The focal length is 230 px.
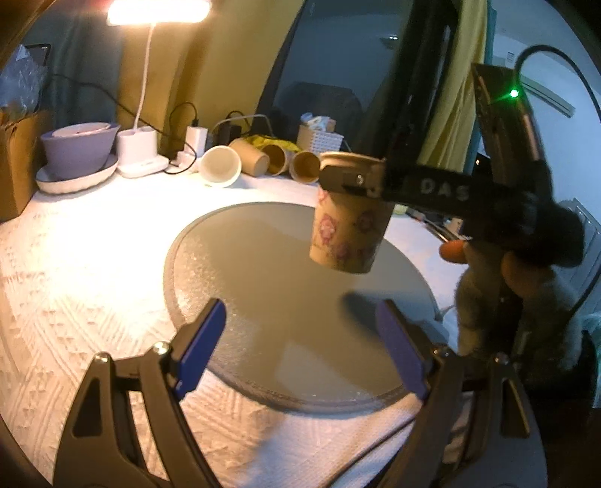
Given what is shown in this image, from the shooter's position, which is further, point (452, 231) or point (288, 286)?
point (452, 231)

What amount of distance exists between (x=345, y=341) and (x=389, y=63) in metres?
1.333

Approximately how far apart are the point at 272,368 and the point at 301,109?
29.49 inches

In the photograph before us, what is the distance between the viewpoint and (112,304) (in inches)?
5.15

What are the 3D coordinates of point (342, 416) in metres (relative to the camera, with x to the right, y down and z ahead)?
(0.029, 0.114, 0.117)

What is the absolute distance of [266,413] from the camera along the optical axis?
0.363 feet

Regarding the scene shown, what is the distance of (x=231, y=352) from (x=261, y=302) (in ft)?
0.180

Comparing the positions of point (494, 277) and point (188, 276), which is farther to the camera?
point (188, 276)

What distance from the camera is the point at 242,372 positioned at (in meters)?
0.128

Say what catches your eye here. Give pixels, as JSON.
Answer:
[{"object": "white textured tablecloth", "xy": [75, 270]}]

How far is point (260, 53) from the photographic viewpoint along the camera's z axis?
38.5 cm

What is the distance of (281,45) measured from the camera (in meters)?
0.393

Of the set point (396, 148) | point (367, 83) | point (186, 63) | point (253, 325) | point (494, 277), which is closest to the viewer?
point (494, 277)

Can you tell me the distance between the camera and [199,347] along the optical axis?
80 mm

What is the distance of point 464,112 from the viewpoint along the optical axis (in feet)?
2.784

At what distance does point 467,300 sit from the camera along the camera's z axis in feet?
0.371

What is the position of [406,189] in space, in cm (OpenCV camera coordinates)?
(4.7, -2.4, 9.0)

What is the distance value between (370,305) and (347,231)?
0.100 meters
